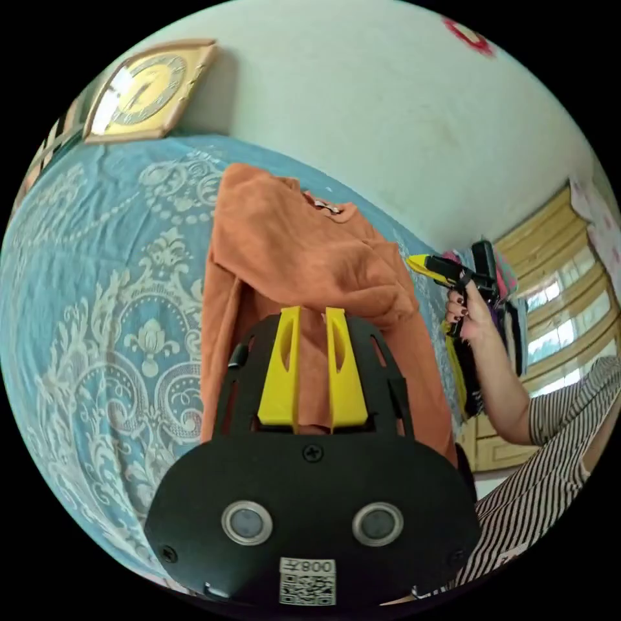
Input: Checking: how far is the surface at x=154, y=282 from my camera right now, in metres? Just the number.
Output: 0.175
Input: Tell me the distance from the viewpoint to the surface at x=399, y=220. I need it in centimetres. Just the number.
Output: 86.9
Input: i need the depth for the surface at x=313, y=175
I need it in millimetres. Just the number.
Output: 525
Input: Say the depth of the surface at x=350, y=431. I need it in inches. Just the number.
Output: 2.4
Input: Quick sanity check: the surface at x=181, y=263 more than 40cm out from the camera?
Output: no
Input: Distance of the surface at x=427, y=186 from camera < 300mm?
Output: no
